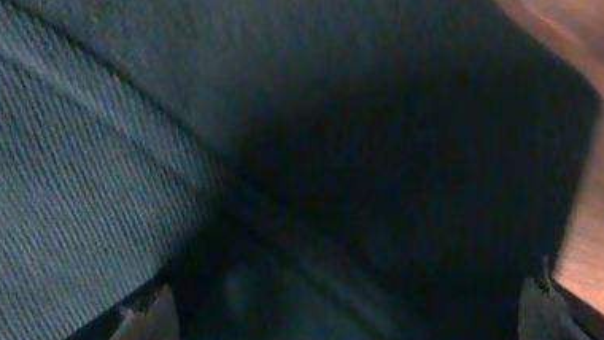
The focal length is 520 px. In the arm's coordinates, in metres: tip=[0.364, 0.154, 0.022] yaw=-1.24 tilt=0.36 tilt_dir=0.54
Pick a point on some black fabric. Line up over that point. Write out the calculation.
Black fabric: at (178, 35)
Going straight down, the gripper lands at: (353, 269)
Gap right in the picture ≈ -0.042 m
Gap up in the picture ≈ 0.054 m
Picture right, in the arm's axes = (cos(yaw), sin(yaw)) = (cos(-1.24), sin(-1.24)) = (0.325, -0.946)
Picture up, in the arm's axes = (-sin(yaw), cos(yaw)) = (0.946, 0.325)
Move = gap right * picture right + gap up * picture up = -0.042 * (0.325, -0.946) + 0.054 * (0.946, 0.325) = (0.037, 0.057) m
Goal = tip + move = (0.364, 0.154) + (0.037, 0.057) = (0.401, 0.211) m
Distance to move = sqrt(0.037^2 + 0.057^2) = 0.068 m
Lined up before the move (within 0.02 m)? 0.068 >= 0.02, so no
